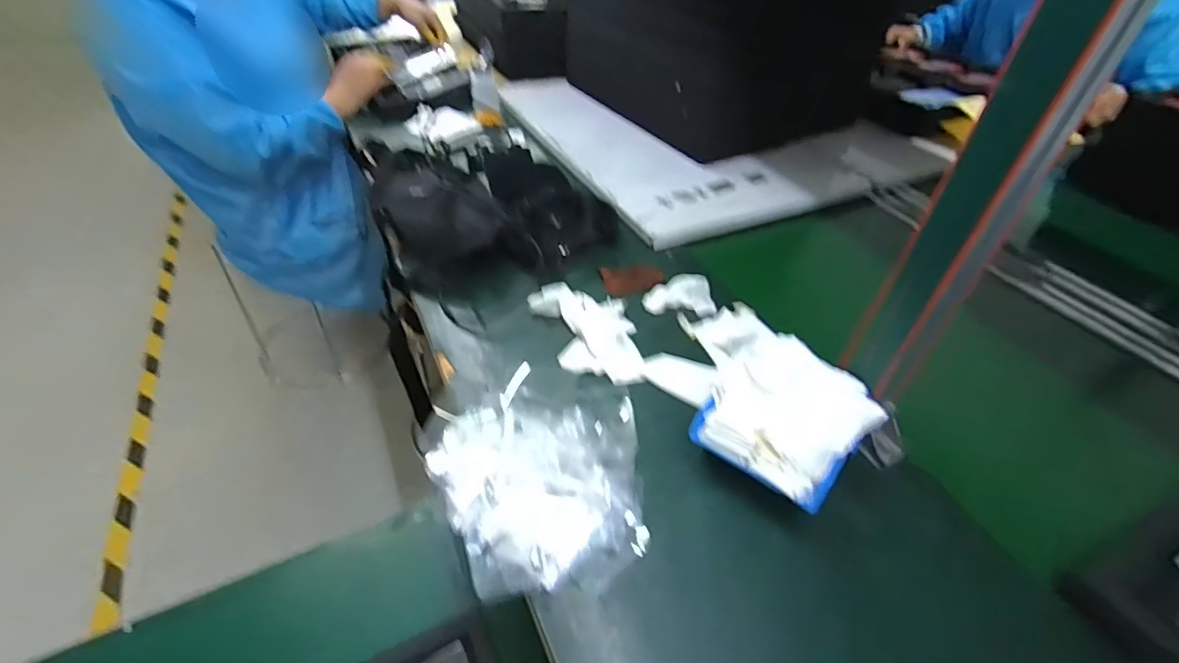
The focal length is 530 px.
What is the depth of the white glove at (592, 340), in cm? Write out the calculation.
Edge pixels: (528, 296), (642, 381)
Real size ≈ 17.0 cm
Size in pixels = √((642 - 528)² + (381 - 296)²) = 142 px
Distance = focal length · real size / size in pixels = 530 · 17.0 / 142 = 63.5 cm
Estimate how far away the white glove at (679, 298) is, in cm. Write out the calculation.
Edge pixels: (641, 301), (716, 305)
Real size ≈ 9.6 cm
Size in pixels = √((716 - 641)² + (305 - 301)²) = 75 px
Distance = focal length · real size / size in pixels = 530 · 9.6 / 75 = 67.8 cm
